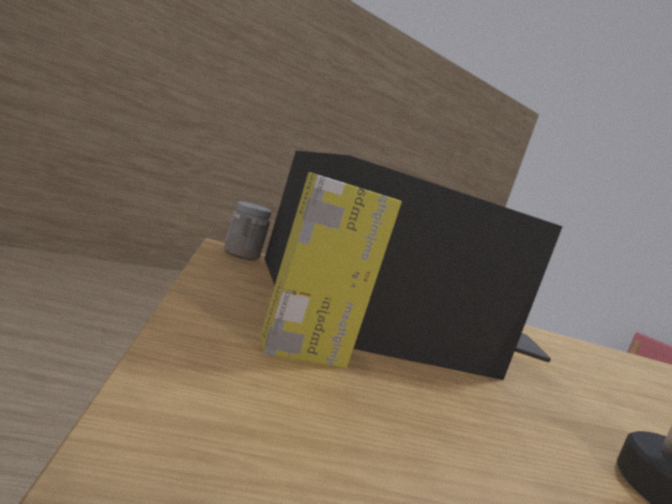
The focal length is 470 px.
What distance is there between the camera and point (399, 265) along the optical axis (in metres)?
0.567

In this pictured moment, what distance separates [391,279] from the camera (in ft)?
1.865

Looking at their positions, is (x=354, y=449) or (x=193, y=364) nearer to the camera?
(x=354, y=449)

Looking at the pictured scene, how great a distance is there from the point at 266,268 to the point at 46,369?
1.531m

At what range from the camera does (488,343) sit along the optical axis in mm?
621

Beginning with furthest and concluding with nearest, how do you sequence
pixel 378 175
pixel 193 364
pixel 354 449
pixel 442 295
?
pixel 442 295, pixel 378 175, pixel 193 364, pixel 354 449

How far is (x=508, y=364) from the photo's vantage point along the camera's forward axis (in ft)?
2.087

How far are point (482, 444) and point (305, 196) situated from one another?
29.0 centimetres

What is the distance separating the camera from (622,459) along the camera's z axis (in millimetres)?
463

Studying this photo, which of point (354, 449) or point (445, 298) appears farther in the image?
point (445, 298)

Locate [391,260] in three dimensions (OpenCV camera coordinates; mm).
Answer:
(66, 11, 563)

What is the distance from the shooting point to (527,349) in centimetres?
82.9

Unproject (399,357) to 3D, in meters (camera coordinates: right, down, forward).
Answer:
(0.080, 0.133, 0.595)

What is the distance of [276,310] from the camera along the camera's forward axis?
474 mm

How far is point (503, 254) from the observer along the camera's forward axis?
23.50 inches

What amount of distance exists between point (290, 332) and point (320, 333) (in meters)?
0.032

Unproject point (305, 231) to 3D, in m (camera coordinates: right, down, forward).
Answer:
(-0.030, -0.020, 0.461)

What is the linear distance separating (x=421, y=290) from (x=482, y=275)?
0.084 meters

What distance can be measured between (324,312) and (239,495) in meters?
0.232

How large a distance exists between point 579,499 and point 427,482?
14.5 centimetres

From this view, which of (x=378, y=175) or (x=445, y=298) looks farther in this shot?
(x=445, y=298)

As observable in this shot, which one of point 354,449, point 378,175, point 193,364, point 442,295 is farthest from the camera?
point 442,295

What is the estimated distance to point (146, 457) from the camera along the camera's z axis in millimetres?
281
